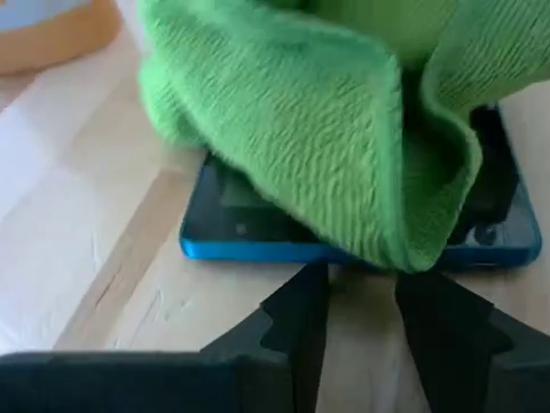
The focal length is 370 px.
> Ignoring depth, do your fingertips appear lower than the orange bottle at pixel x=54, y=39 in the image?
yes
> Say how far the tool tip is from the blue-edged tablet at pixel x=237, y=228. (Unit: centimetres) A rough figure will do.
4
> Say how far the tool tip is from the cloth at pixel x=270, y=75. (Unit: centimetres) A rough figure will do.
6
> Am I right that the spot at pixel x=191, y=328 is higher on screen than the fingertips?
no
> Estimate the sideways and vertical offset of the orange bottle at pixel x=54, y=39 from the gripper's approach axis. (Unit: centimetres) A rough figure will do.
left: 14, then up: 7
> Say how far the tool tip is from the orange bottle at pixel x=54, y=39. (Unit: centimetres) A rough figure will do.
18
